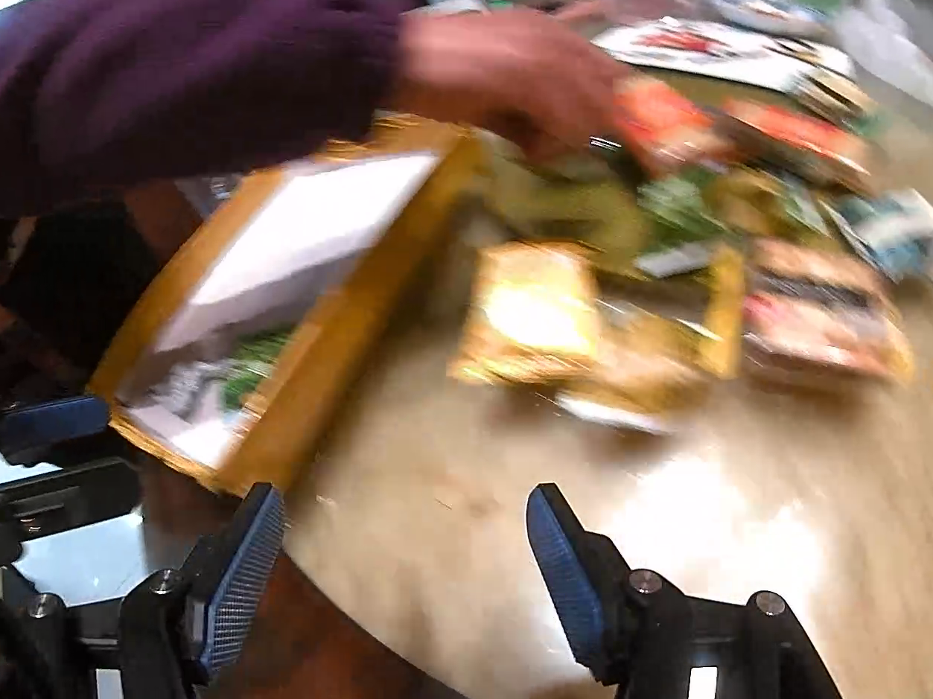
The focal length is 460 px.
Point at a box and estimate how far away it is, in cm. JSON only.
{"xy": [292, 388], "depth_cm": 20.6}
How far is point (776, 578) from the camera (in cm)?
11.9
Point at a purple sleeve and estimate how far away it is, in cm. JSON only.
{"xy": [113, 68], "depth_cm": 12.8}
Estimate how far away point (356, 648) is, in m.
0.18
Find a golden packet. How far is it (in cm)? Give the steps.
Location: (530, 314)
Edges: (469, 311), (602, 315)
Apparent size = √((602 - 469)² + (315 - 311)²) = 133 px
True size ≈ 5.4 cm
Depth = focal length × true size / apparent size = 460 × 5.4 / 133 = 18.7 cm
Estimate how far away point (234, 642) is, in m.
0.07
